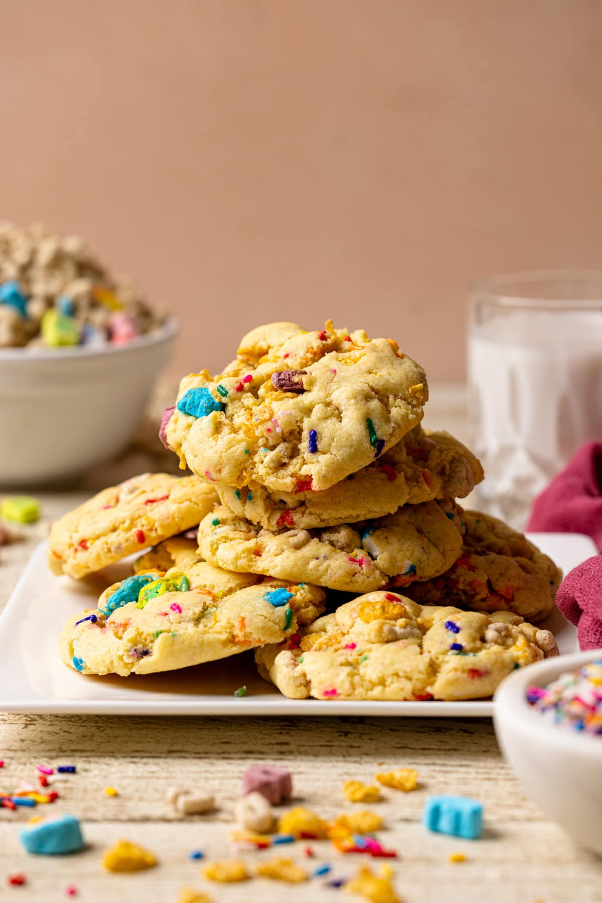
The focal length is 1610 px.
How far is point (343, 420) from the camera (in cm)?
44.1
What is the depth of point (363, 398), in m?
0.445
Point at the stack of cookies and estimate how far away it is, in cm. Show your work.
Pixel: (309, 535)
Edge pixels: (59, 520), (558, 571)
Size in pixels = √((558 − 59)² + (571 − 520)²) = 502 px
Physical size ≈ 14.0 cm
Depth = focal length × physical size ÷ size in pixels = 1610 × 14.0 ÷ 502 = 44.9 cm
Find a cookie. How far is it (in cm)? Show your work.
Pixel: (402, 652)
Edge pixels: (256, 660), (553, 644)
Size in pixels = √((553 − 256)² + (660 − 644)²) = 297 px
Physical size ≈ 7.9 cm
Depth = focal length × physical size ÷ size in pixels = 1610 × 7.9 ÷ 297 = 42.8 cm
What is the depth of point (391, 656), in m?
0.424
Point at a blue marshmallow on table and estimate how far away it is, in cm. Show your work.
Pixel: (53, 837)
Edge pixels: (21, 841), (81, 834)
Size in pixels = √((81 − 21)² + (841 − 834)²) = 60 px
Physical size ≈ 1.4 cm
Depth = focal length × physical size ÷ size in pixels = 1610 × 1.4 ÷ 60 = 37.6 cm
